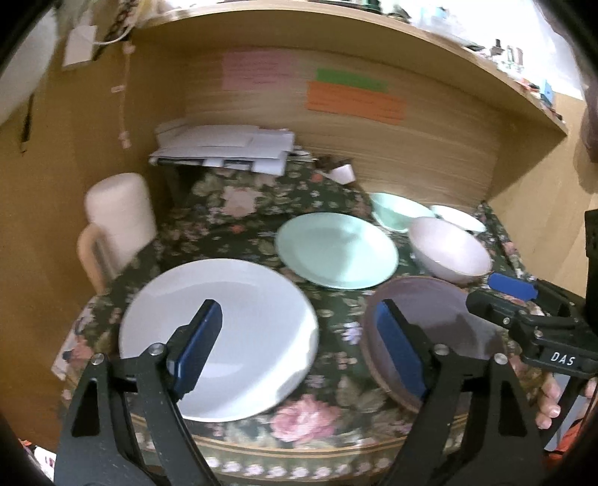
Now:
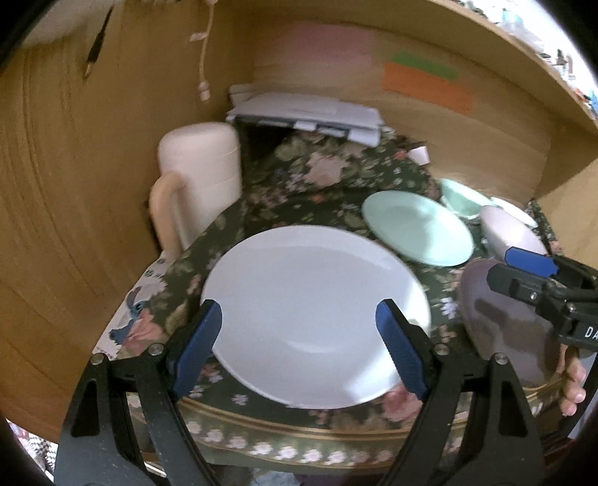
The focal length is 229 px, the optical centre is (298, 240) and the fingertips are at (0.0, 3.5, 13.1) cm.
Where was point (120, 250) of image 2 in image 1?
[65, 286]
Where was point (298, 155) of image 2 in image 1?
[213, 190]
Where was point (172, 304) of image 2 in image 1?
[99, 332]
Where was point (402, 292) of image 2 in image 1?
[297, 321]
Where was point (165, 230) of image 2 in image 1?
[91, 272]
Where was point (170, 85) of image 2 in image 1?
[93, 140]
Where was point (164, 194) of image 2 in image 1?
[86, 243]
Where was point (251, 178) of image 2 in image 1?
[174, 215]
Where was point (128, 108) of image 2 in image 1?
[59, 170]
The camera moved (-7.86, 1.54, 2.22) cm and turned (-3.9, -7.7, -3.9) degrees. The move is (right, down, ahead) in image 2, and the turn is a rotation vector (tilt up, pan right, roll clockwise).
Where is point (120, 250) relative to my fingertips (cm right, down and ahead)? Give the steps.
Match in image 1: (65, 286)
Lens distortion: too large to triangulate
Estimated depth ≈ 16.4 cm
Right of the camera ≈ -16.5 cm
Down from the camera ≈ 0.9 cm
Offset = (right, down, depth) − fingertips = (-16.5, 0.9, 16.4) − (0.0, 3.5, 13.1) = (-16.5, -2.6, 3.3) cm
Between the fingers? no
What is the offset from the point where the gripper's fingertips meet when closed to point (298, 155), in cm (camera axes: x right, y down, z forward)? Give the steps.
Match in image 1: (213, 190)
Lens distortion: too large to triangulate
Estimated depth ≈ 31.1 cm
Right of the camera ≈ 0.0 cm
Down from the camera ≈ -12.1 cm
Offset = (right, down, depth) − fingertips = (0.0, -12.1, 31.1) − (0.0, 3.5, 13.1) = (0.0, -15.6, 18.0) cm
Between the fingers? no
